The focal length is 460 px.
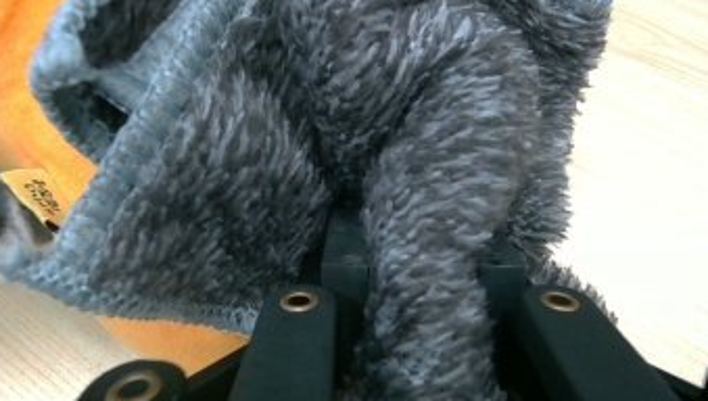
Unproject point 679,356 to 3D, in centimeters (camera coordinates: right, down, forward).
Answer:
(12.3, 5.9, 16.7)

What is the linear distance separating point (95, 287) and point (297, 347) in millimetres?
37

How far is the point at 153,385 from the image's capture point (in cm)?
5.9

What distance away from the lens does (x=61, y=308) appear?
181 mm

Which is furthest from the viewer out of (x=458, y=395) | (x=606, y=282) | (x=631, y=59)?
(x=631, y=59)

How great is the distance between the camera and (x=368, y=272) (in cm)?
7.8

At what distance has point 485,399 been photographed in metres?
0.070

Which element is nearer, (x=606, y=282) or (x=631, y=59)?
(x=606, y=282)

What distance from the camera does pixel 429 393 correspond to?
0.227ft

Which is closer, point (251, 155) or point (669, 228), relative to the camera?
point (251, 155)

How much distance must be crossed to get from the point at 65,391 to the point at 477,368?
0.541 feet

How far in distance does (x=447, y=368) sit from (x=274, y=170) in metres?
0.045

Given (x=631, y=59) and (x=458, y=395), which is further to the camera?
(x=631, y=59)

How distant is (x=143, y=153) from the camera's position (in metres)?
0.072

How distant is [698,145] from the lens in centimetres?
20.2

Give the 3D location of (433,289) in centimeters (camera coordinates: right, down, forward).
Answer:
(1.3, 1.5, 7.4)

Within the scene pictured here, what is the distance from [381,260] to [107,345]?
0.145 m

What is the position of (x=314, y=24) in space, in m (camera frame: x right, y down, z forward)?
(-0.007, -0.030, 0.076)

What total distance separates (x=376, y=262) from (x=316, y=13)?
0.142 ft

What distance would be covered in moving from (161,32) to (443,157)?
0.054 meters

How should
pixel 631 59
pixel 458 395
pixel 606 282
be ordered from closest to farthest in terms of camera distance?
pixel 458 395 → pixel 606 282 → pixel 631 59

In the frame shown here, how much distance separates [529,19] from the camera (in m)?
0.087

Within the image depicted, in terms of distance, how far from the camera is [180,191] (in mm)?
75
